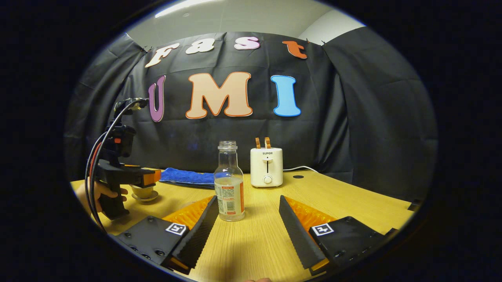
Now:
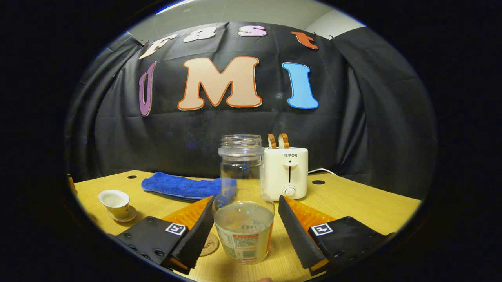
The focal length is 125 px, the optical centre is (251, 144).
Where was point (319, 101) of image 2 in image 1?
[301, 109]
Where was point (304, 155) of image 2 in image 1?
[278, 153]
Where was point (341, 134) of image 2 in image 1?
[322, 136]
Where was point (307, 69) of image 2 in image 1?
[293, 80]
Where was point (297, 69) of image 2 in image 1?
[284, 81]
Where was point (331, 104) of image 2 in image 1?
[312, 111]
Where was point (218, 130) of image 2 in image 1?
[218, 134]
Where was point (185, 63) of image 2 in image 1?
[189, 78]
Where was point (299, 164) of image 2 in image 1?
[274, 159]
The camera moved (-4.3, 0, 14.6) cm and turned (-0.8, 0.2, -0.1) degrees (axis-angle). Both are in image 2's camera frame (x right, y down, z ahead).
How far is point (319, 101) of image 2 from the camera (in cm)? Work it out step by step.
In image 1: (301, 109)
Lens distortion: too large to triangulate
Depth: about 53.3 cm
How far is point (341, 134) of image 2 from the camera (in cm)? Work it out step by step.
In image 1: (322, 136)
Lens distortion: too large to triangulate
Depth: about 54.5 cm
